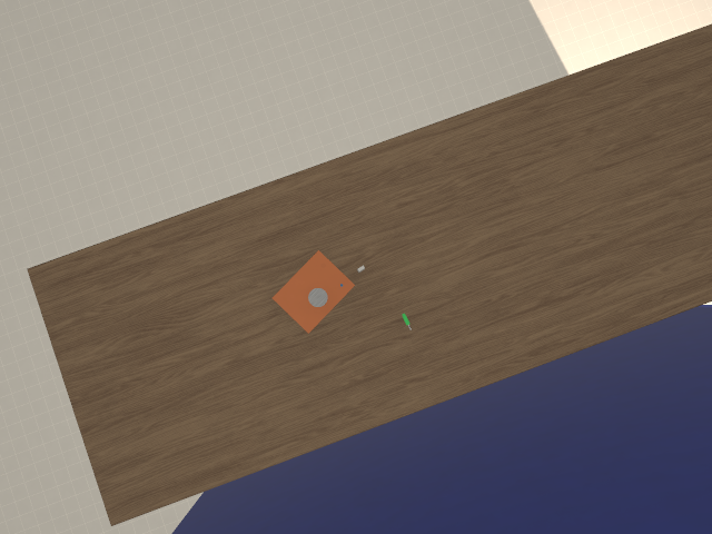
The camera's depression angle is 86°.
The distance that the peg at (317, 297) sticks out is 0.4 in.
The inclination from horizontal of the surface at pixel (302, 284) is 0°.
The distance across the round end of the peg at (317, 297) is 1.8 in.
